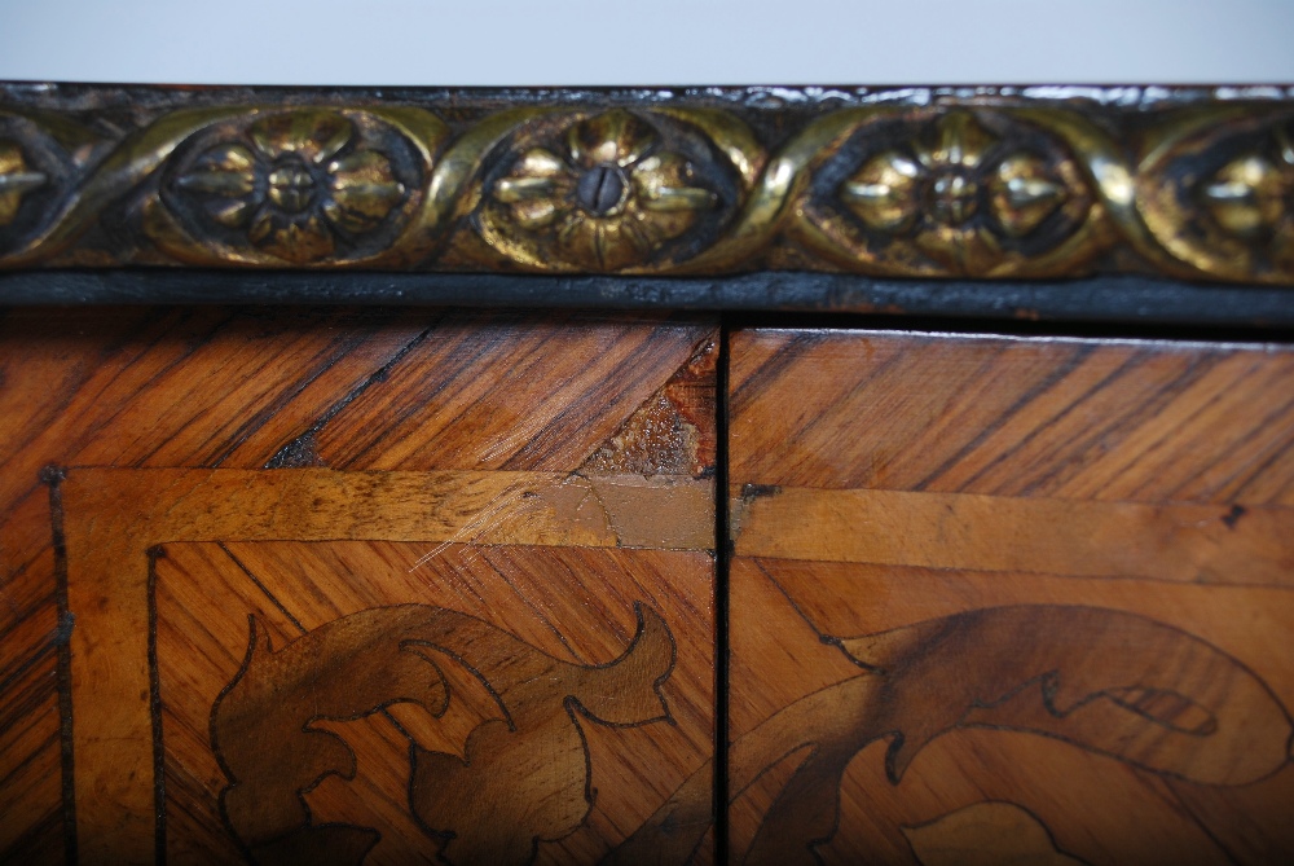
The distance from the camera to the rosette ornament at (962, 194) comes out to 135 millimetres.
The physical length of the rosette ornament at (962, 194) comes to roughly 26 millimetres.
